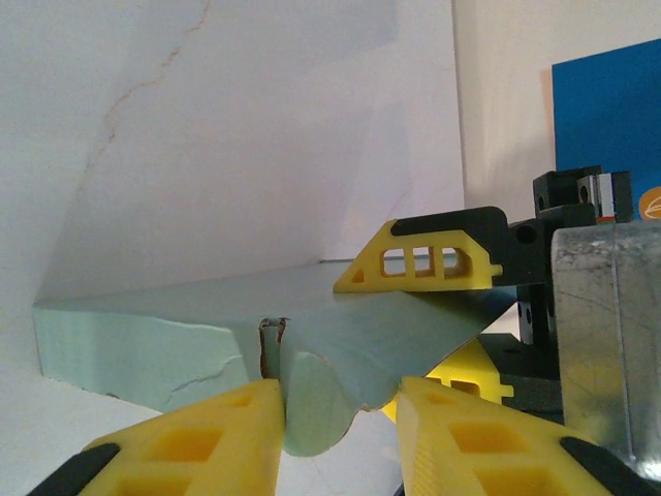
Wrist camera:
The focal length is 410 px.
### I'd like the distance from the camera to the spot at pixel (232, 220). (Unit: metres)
0.254 meters

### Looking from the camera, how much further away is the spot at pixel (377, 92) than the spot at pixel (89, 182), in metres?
0.229 meters

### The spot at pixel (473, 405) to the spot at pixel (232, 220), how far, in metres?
0.204 meters

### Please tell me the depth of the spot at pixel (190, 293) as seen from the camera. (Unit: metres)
0.172 meters

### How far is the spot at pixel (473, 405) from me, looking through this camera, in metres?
0.075 meters

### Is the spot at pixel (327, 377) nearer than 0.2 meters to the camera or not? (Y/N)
Y

